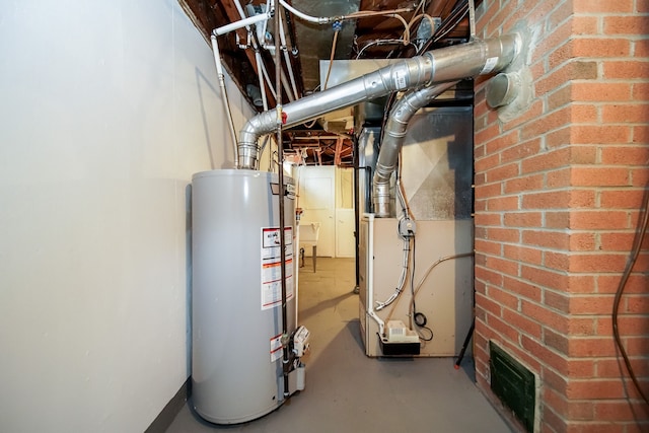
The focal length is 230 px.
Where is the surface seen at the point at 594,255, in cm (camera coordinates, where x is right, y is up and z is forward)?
(98, -14, 84)

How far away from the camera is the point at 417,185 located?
73.4 inches

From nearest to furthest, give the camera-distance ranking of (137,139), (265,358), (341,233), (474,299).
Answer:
(137,139), (265,358), (474,299), (341,233)

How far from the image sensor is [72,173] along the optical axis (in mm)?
734

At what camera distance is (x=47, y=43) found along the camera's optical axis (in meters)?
0.67

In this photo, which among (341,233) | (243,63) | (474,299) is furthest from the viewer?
(341,233)

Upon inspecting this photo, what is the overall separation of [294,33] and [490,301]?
2073 mm

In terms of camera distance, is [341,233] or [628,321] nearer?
[628,321]

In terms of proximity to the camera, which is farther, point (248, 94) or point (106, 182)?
point (248, 94)

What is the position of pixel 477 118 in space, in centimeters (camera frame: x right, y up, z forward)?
(90, 58, 136)

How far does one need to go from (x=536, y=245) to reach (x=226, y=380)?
1518 millimetres

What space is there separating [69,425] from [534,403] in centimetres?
170

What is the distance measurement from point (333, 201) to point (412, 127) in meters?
3.59

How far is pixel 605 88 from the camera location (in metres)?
0.83

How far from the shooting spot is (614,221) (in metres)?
0.84

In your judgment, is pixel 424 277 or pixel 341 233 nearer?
pixel 424 277

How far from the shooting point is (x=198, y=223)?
3.83ft

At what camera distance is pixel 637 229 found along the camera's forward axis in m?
0.83

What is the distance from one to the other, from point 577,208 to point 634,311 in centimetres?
44

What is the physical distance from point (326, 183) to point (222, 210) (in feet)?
14.4

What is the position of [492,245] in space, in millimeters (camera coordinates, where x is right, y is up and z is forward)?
(900, -158, 1242)

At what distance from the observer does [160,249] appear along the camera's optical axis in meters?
1.10

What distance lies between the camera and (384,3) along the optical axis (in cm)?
147
